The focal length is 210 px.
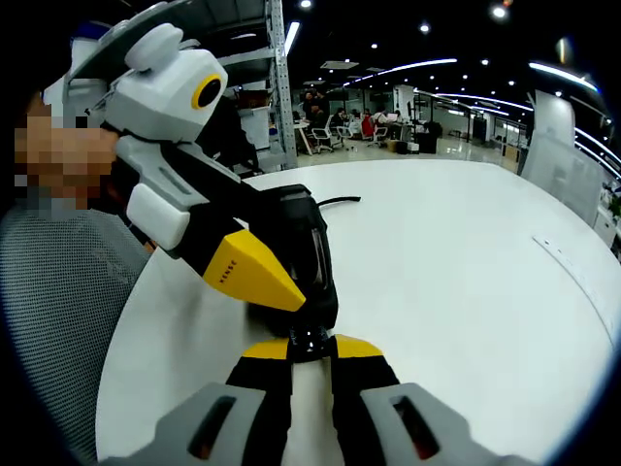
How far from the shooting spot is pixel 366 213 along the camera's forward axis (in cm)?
27.4

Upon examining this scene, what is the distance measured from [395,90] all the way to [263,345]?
21.322 feet

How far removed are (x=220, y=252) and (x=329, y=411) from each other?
0.105 meters

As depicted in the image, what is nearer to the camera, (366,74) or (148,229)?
(148,229)

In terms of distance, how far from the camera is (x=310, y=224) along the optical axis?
4.52 inches

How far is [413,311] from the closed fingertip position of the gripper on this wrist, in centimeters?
7.4

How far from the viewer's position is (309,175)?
442mm

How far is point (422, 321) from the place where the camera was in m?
0.130

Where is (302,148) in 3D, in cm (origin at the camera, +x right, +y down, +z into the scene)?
(-28.6, -202.0, 418.3)

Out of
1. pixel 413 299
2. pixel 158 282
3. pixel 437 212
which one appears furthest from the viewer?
pixel 437 212

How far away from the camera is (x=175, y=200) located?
7.6 cm

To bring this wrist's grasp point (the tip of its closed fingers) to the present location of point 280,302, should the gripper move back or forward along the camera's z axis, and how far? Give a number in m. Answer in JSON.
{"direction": "back", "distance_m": 0.026}

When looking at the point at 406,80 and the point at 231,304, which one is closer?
the point at 231,304

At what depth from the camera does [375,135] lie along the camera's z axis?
4.370m

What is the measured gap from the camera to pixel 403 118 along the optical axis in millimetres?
4201

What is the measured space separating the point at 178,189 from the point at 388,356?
0.157 m

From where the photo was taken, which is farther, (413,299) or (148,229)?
(413,299)

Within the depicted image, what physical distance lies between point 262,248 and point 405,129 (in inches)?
202.00

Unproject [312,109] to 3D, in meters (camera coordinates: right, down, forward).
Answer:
(-0.053, -2.919, 3.910)

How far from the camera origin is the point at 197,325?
140mm

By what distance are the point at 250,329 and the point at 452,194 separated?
0.390m

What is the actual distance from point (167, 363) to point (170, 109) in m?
0.176

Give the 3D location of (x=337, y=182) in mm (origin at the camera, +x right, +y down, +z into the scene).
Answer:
(43, -114, 390)

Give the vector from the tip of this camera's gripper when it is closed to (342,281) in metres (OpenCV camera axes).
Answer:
(0.019, -0.026, 0.049)

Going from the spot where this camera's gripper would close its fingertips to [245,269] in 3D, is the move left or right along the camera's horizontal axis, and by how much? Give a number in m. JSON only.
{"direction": "left", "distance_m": 0.036}

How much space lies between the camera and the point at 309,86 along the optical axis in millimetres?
4734

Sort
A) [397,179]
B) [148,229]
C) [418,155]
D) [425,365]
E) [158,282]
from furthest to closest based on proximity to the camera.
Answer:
[418,155] > [397,179] > [158,282] > [425,365] > [148,229]
